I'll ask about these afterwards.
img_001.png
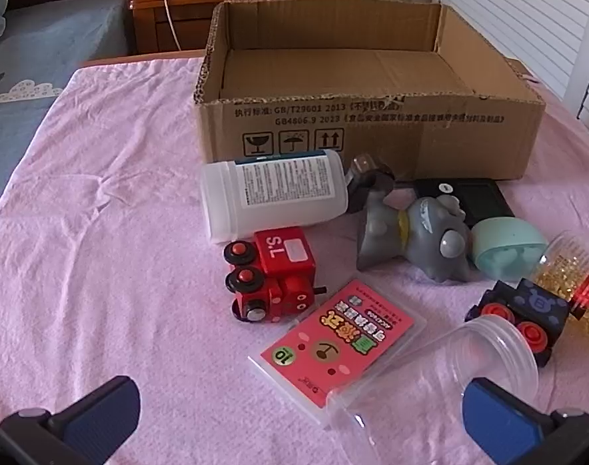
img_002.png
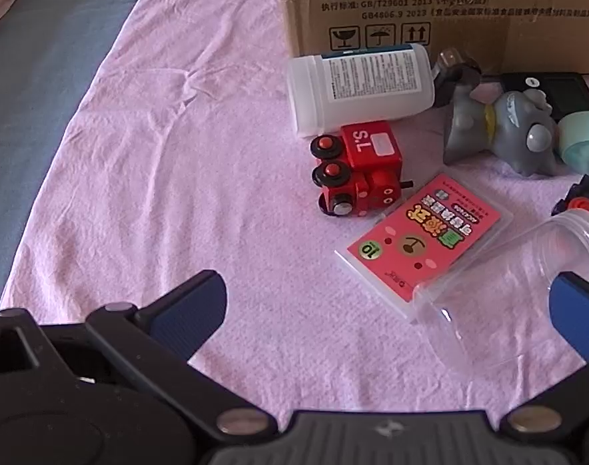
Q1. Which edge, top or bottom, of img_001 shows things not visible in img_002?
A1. Top

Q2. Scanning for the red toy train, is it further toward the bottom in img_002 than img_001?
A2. No

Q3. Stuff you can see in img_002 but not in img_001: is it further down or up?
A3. Down

